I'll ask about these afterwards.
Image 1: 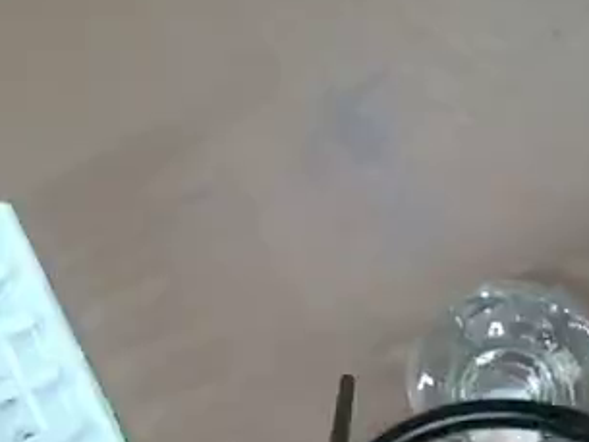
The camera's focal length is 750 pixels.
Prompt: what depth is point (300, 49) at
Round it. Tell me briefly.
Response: 13 in or so.

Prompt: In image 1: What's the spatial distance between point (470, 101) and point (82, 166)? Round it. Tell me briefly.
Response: 7 in or so.

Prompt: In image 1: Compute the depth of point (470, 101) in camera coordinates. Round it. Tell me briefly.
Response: I'd say 12 in.

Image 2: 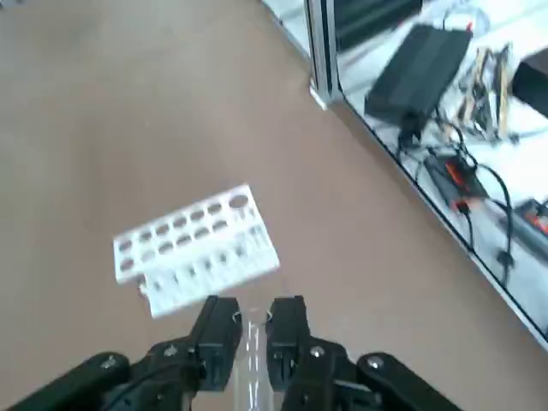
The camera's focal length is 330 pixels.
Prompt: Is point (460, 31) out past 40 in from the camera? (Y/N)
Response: N

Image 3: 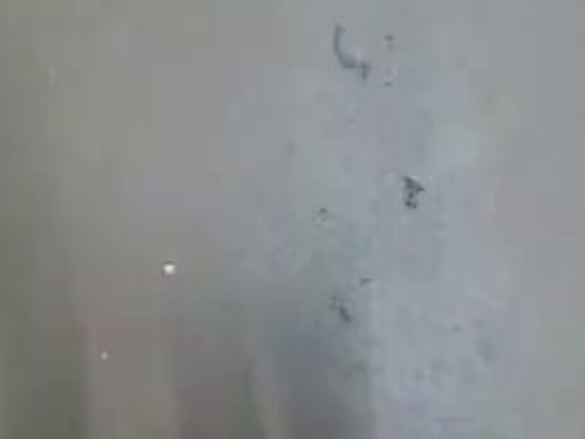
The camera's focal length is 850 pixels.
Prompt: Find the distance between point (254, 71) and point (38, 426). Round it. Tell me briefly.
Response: Close to 4 in.

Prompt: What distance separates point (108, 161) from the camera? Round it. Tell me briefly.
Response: It's about 8 in away.

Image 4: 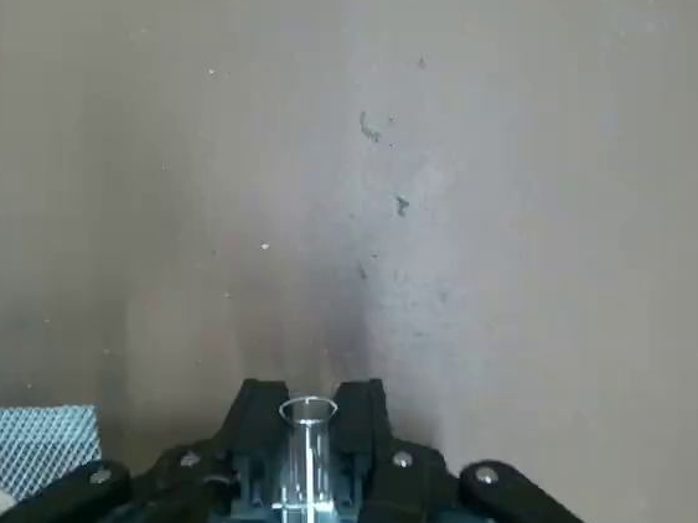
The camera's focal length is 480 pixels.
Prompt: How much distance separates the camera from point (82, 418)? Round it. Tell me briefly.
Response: About 6 in from the camera.

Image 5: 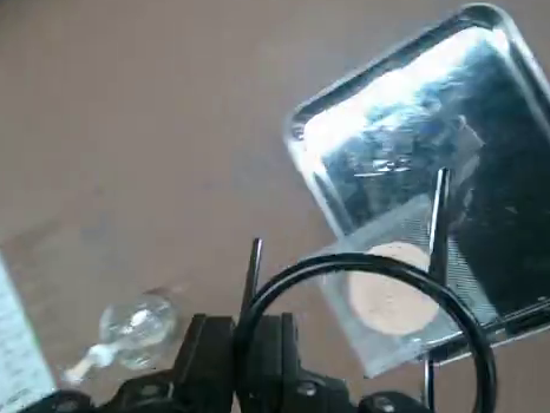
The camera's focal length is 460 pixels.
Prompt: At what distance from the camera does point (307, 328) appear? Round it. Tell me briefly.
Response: 18 in.

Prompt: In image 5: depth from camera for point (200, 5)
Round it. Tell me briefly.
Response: Looks like 18 in.

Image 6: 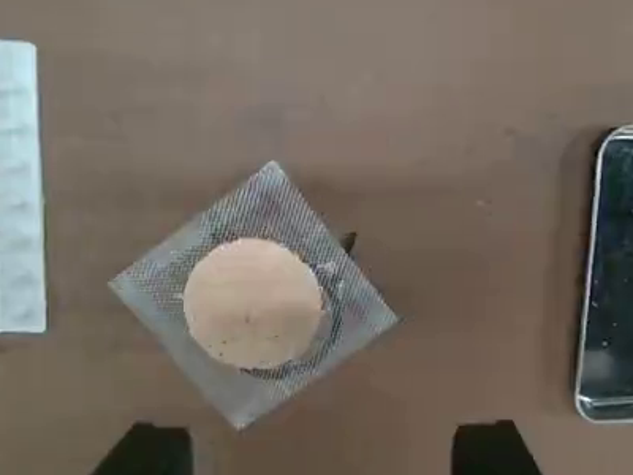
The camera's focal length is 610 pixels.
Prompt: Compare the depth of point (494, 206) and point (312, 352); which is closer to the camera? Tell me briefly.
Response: It looks like point (312, 352) is nearer.

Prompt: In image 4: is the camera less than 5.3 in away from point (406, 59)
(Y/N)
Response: N

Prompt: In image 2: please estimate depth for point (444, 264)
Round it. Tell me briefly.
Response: It's roughly 19 in from the lens.

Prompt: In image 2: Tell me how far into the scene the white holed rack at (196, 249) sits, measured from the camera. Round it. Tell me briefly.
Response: Roughly 18 in from the viewpoint.

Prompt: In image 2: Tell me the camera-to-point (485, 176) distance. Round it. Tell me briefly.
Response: The camera is 21 in from point (485, 176).

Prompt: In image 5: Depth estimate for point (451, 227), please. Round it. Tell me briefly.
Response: 16 in or so.

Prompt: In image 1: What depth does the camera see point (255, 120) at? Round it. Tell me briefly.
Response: Close to 14 in.

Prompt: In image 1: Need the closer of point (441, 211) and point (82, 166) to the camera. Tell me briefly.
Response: Point (441, 211), by the look of it.

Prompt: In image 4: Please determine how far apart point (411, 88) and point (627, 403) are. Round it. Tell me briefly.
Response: About 6 in, straight-line.

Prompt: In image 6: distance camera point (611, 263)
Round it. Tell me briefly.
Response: Depth: 20 in.

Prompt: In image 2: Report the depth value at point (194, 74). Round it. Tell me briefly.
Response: The depth is 33 in.

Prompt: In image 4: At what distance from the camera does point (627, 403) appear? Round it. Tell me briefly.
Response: Its depth is about 8 in.

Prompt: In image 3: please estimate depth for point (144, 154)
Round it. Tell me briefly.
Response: Somewhere near 8 in.

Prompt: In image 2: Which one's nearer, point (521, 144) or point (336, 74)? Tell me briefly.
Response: Point (521, 144), it seems.

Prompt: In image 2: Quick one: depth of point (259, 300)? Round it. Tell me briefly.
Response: 20 in, roughly.

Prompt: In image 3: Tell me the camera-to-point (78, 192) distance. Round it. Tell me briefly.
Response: It's 8 in away.

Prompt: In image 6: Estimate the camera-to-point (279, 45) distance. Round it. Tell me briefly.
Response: 18 in or so.

